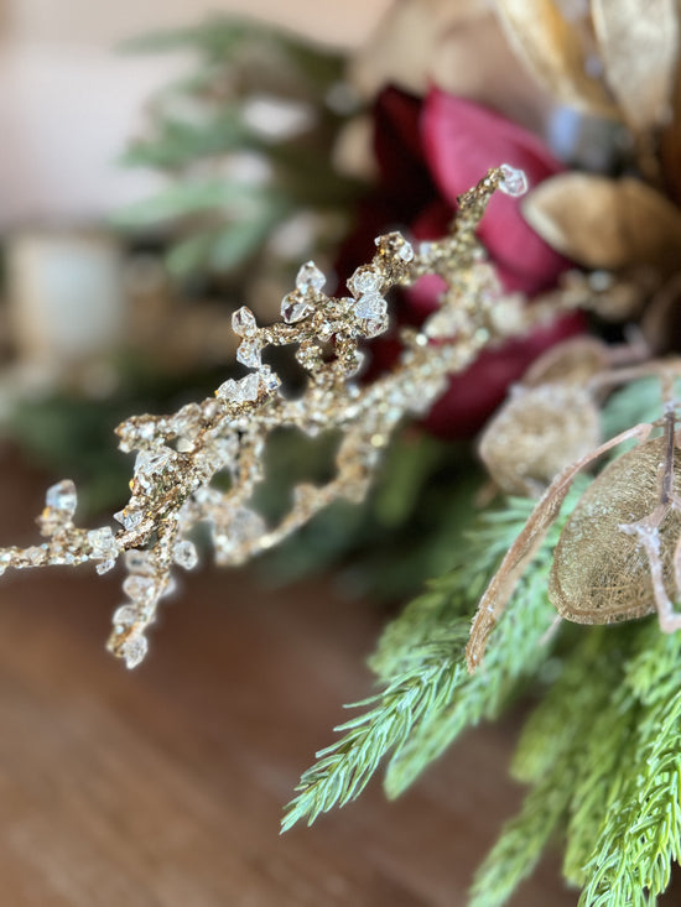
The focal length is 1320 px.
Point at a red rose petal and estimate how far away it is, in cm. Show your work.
Location: (471, 159)
Edges: (436, 89), (550, 285)
Apparent size = √((550 − 436)² + (285 − 89)²) = 227 px
Actual size ≈ 6.2 cm
Depth = focal length × actual size ÷ apparent size = 1320 × 6.2 ÷ 227 = 36.1 cm
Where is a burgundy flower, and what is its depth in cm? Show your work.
Location: (426, 212)
Edges: (431, 90), (495, 407)
Apparent size = √((495 − 431)² + (407 − 90)²) = 323 px
Actual size ≈ 9.4 cm
Depth = focal length × actual size ÷ apparent size = 1320 × 9.4 ÷ 323 = 38.4 cm
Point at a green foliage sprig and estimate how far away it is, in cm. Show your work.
Location: (433, 674)
Edges: (287, 828), (555, 531)
Apparent size = √((555 − 287)² + (828 − 531)²) = 400 px
Actual size ≈ 9.5 cm
Depth = focal length × actual size ÷ apparent size = 1320 × 9.5 ÷ 400 = 31.4 cm
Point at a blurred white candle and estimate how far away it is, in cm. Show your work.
Location: (65, 297)
Edges: (60, 233), (68, 368)
Apparent size = √((68 − 60)² + (368 − 233)²) = 135 px
Actual size ≈ 7.4 cm
Depth = focal length × actual size ÷ apparent size = 1320 × 7.4 ÷ 135 = 72.4 cm
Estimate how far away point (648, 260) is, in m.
0.392
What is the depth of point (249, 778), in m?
0.400
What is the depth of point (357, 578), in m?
0.520
